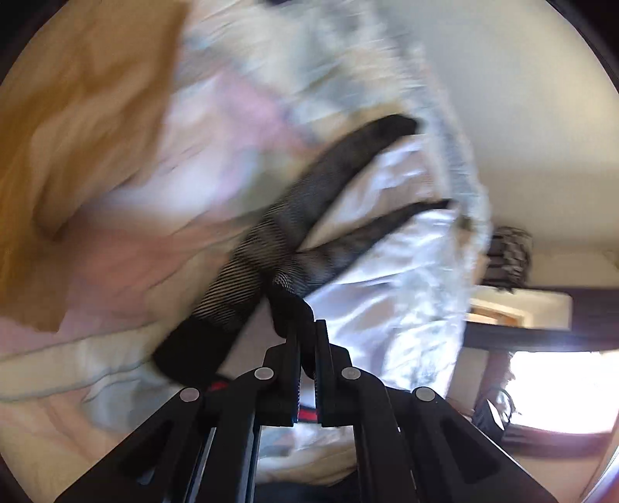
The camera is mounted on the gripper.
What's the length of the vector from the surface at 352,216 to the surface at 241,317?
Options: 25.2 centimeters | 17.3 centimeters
17.3 centimeters

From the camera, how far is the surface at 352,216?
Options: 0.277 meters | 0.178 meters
0.277 meters

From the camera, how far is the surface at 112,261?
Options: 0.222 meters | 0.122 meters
0.122 meters

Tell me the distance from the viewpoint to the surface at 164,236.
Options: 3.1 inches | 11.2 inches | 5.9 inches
5.9 inches

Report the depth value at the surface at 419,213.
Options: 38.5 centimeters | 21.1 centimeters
38.5 centimeters

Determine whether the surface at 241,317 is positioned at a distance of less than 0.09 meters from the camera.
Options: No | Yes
No

